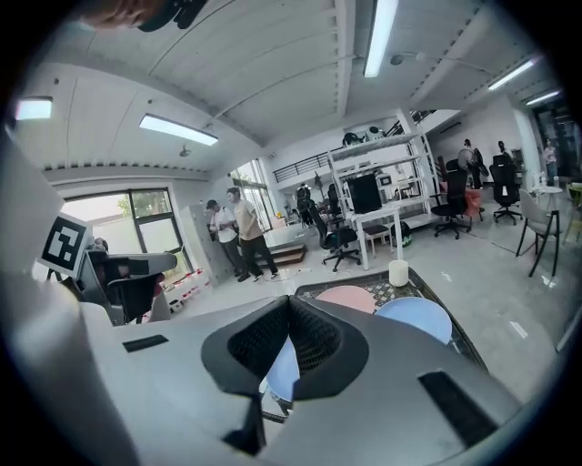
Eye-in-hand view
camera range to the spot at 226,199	4.07 m
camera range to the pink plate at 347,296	0.54 m
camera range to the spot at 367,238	2.28 m
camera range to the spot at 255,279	2.47 m
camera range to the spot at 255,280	2.44 m
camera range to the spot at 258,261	3.14 m
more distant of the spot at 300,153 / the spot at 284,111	The spot at 300,153
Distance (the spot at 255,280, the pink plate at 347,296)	2.21 m
